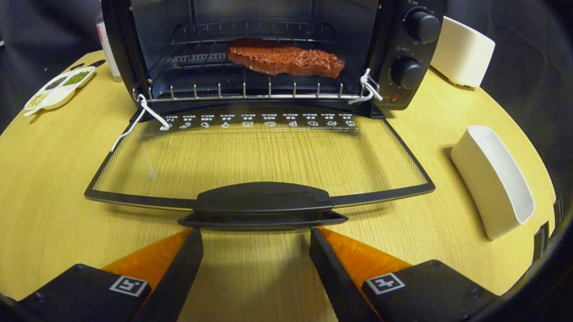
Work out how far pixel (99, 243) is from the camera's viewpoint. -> 13.1 centimetres from the camera.
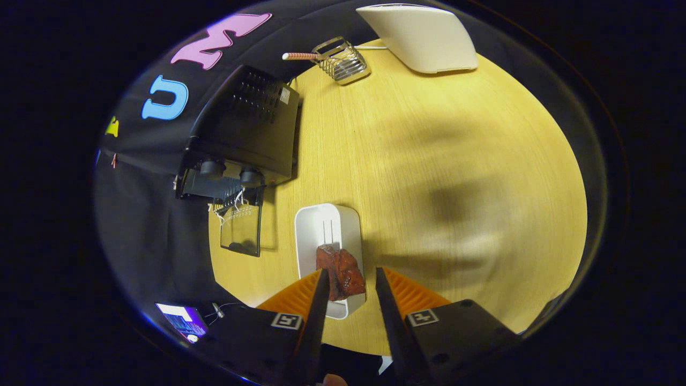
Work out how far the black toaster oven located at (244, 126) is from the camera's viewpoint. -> 20.3 centimetres from the camera.
